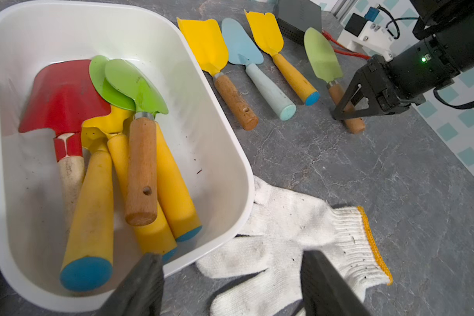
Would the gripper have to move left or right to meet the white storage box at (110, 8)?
left
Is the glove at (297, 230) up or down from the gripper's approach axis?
down
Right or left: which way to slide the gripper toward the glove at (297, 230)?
right
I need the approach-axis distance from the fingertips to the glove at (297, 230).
13.0 cm
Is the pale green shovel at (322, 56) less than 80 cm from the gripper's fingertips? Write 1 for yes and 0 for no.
1
